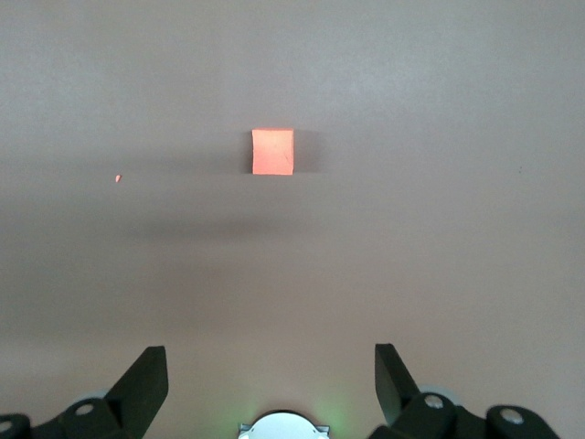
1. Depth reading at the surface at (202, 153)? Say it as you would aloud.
Fifty-six centimetres.
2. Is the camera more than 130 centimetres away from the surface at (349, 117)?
No.
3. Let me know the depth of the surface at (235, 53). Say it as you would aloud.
Fifty-two centimetres.
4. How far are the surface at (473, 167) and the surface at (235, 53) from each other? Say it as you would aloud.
Forty-one centimetres.
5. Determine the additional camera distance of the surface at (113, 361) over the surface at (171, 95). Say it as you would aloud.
Fifteen centimetres.
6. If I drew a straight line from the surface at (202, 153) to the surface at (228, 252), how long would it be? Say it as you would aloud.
Seventeen centimetres.
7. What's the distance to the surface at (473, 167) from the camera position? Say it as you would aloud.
Fifty-six centimetres.
